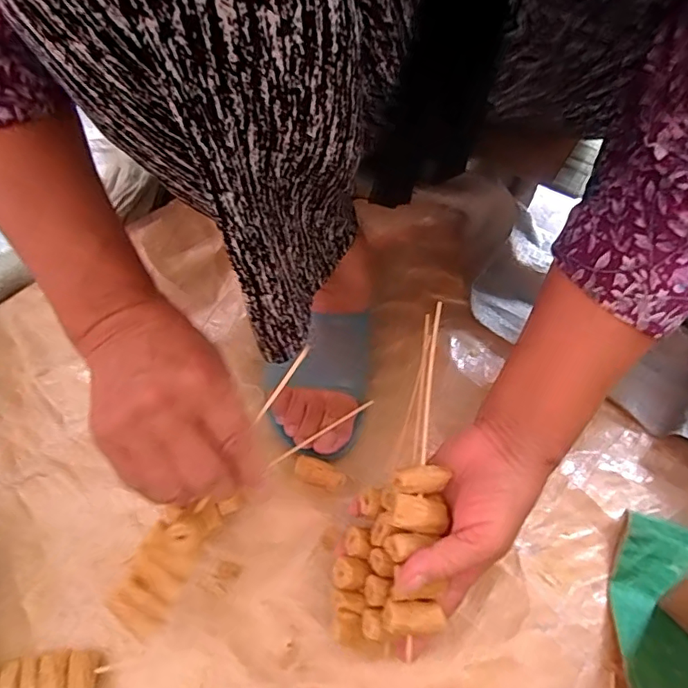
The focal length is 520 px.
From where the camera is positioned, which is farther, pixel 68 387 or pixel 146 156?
pixel 68 387

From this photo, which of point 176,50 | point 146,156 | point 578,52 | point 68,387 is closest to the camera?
point 176,50

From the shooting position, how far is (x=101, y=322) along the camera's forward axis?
0.969ft

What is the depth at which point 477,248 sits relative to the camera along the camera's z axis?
51.0 centimetres

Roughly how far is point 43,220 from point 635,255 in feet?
1.086

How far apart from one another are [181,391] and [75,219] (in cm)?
12.0

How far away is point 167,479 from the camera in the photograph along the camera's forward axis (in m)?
0.277

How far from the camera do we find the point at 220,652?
37.6 cm

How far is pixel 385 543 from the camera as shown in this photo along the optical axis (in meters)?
0.335

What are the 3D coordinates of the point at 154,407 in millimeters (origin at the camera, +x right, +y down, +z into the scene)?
(-96, 32, 263)

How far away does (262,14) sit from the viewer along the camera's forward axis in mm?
182

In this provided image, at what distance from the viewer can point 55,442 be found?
0.438 meters

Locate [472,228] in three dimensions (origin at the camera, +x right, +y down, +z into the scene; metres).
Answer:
(0.123, -0.111, 0.496)

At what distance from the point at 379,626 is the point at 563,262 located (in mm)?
255

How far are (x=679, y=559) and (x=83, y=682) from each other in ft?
1.459

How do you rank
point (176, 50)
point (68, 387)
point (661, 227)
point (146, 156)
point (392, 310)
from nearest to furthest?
1. point (176, 50)
2. point (146, 156)
3. point (661, 227)
4. point (68, 387)
5. point (392, 310)

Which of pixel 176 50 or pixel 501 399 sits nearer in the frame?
pixel 176 50

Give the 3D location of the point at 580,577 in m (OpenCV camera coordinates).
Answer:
(0.177, 0.175, 0.389)

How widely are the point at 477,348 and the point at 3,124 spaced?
39.0 cm

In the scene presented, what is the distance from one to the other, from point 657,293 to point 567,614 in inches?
9.40

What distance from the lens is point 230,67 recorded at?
0.648 ft

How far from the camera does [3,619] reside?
391 mm
